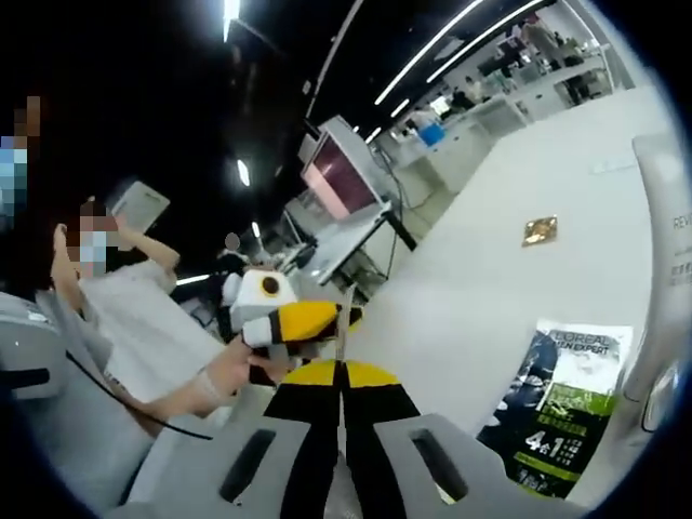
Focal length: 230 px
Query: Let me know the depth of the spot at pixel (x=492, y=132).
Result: About 139.7 cm.
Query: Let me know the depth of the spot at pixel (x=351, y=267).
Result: About 218.1 cm.
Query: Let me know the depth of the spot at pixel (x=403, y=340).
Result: About 33.5 cm.
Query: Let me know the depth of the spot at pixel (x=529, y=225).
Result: About 28.7 cm.
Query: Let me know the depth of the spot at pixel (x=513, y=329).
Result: About 19.6 cm.
